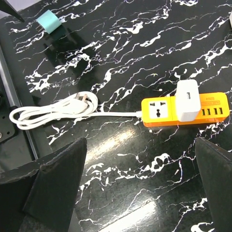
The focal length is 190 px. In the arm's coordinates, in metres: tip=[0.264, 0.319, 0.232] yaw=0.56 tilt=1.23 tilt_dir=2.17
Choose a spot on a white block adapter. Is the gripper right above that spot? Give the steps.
White block adapter: at (187, 100)
Spot straight below the gripper: (154, 168)
Error right in the image ≈ 0.060 m
Error up in the image ≈ 0.094 m
Image right, in the arm's axes = (cos(yaw), sin(yaw)) = (cos(0.56), sin(0.56)) = (0.847, 0.531)
Image up, in the arm's axes = (-sin(yaw), cos(yaw)) = (-0.531, 0.847)
Move = error right · image right + error up · image up = 0.060 · (0.847, 0.531) + 0.094 · (-0.531, 0.847) = (0.001, 0.111) m
Target = tip + move = (0.264, 0.319) + (0.001, 0.111) = (0.265, 0.430) m
Length of the move = √(0.001² + 0.111²) = 0.111 m
Lined up (within 0.02 m)? 0.111 ≥ 0.02, so no
